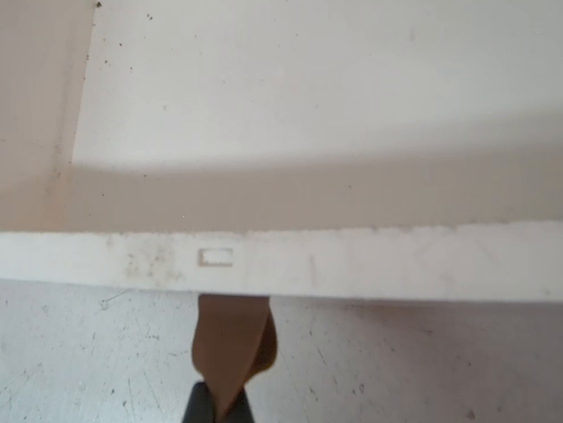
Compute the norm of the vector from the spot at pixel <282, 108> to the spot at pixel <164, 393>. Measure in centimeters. 12.6 cm.
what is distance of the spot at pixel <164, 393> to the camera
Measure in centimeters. 17.0 cm.
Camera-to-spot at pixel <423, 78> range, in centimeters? 13.7 cm.
